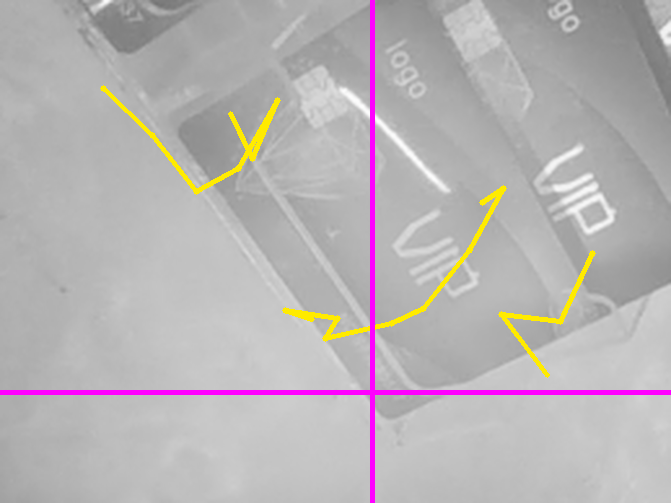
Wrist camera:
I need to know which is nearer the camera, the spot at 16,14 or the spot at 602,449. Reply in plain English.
The spot at 16,14, by the look of it.
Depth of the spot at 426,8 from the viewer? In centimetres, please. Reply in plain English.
The depth is 19.5 cm.
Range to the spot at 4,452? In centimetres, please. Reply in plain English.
16.6 cm or so.
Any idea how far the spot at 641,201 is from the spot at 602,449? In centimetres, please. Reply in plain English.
12.5 cm
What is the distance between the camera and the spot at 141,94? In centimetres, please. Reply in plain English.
The spot at 141,94 sits about 20.2 cm away.
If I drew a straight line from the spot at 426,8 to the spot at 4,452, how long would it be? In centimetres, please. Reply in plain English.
approx 11.0 cm
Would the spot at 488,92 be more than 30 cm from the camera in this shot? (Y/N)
N
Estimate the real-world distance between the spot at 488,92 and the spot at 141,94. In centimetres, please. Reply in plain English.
It's about 7.0 cm.
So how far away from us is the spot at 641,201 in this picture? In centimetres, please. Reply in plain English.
The spot at 641,201 sits about 22.4 cm away.
